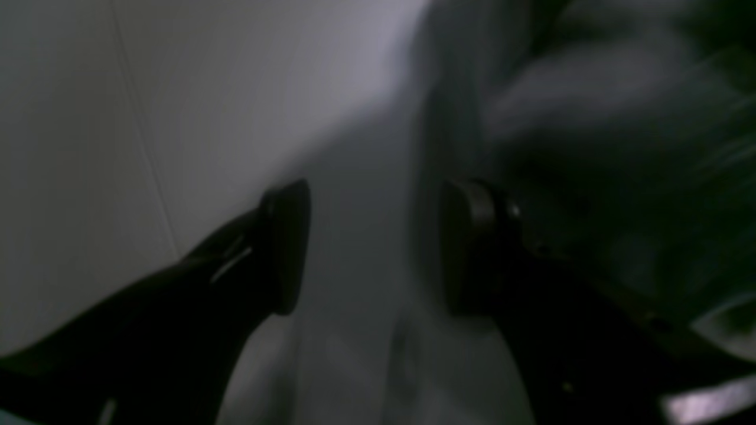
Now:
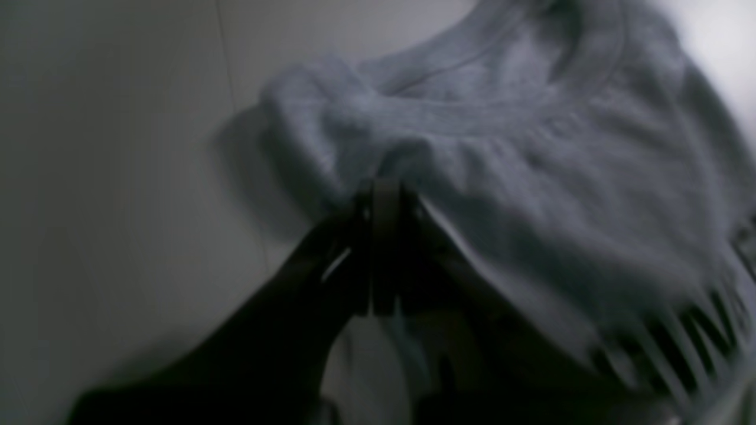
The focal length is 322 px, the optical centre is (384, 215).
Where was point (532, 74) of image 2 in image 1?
out of view
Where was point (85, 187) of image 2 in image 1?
out of view
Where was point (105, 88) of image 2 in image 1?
out of view
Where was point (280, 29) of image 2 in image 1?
out of view
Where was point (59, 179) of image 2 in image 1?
out of view
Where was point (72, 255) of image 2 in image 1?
out of view
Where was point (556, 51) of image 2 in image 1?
out of view
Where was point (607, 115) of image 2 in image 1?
out of view
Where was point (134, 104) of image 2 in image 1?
out of view
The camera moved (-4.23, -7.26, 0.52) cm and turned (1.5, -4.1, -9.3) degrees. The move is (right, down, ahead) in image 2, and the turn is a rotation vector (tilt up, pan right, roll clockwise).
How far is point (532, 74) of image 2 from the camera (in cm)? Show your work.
Match in image 1: out of view, so can't triangulate
Depth ≈ 17.3 cm
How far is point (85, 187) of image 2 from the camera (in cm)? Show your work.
Match in image 1: out of view, so can't triangulate
Depth ≈ 17.1 cm
